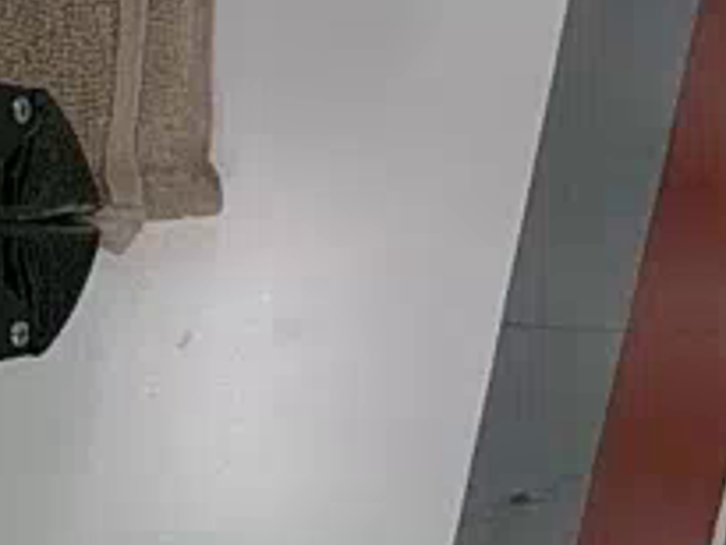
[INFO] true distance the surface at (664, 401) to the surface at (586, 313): 0.54 m
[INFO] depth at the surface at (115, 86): 0.21 m
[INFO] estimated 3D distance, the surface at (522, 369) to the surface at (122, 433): 1.55 m
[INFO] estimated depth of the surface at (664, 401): 2.18 m
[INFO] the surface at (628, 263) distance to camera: 1.91 m
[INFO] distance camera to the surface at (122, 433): 0.25 m
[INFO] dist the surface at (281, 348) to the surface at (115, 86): 0.11 m
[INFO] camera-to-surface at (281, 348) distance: 0.28 m
